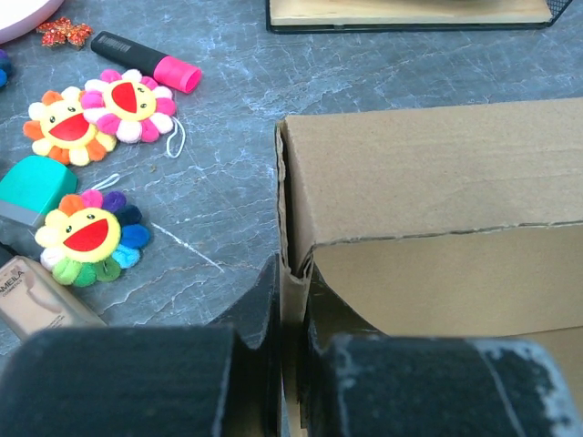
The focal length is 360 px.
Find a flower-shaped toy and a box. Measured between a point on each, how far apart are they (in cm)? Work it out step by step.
Flower-shaped toy: at (92, 237), depth ≈ 24.5 cm
Box: at (438, 216), depth ≈ 8.5 cm
Difference in the image plane ≈ 17.5 cm
Depth difference = 24.5 − 8.5 = 16.0 cm
Distance = √(difference in the image plane² + depth difference²) = √(17.5² + 16.0²) = 23.7 cm
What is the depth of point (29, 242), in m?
0.260
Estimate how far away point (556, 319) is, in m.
0.213
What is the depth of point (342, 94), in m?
0.325
